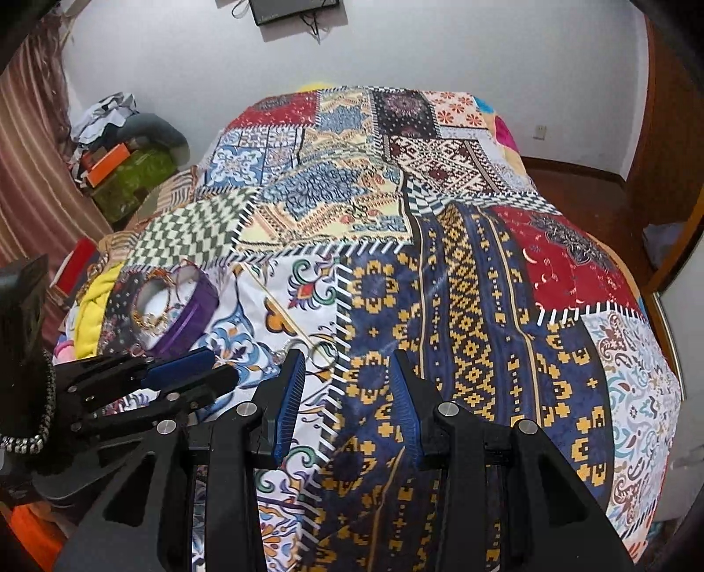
Input: From the box at pixel (185, 317), how far is the quilt at pixel (484, 286) (cm)? Just the number.
Output: 24.0
Input: What is the direct line distance between the point at (460, 340) and the point at (116, 260) (cm)? Just the number.
Output: 95.7
Input: From this vantage point, how far off is the quilt at pixel (484, 286) (cm)? Just the number.
Output: 16.7
Input: What distance is the box at pixel (185, 317) from the camera at (cm)? Just the number.
Output: 21.0
Input: How far is the point at (191, 408) from the point at (249, 132) (cm)? Just the number.
Output: 62.9
Input: Distance between the point at (196, 103) and the point at (190, 88) please
(Unit: cm) Just the number.
Output: 11.2
Input: Is it the case that the point at (460, 340) is closer to the camera than the point at (191, 408)? (Y/N)
Output: N
